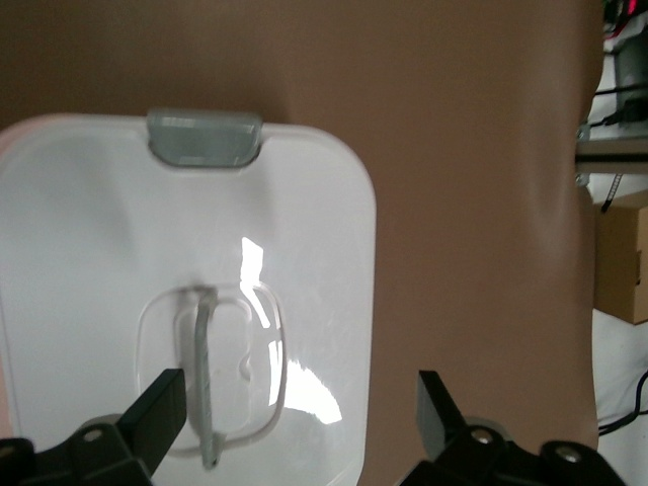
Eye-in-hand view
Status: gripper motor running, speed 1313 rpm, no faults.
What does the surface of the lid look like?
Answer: It is smooth and glossy, with bright white reflections near the handle.
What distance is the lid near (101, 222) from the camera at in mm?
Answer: Roughly 242 millimetres.
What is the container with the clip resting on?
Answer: A brown tabletop
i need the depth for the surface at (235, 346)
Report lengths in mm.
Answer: It's 286 millimetres away.
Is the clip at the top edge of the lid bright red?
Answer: No, the clip at the top edge of the lid is grey.
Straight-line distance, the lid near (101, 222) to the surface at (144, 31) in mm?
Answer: I get 196 millimetres.
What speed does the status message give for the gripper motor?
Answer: The gripper motor speed is 1313 rpm.
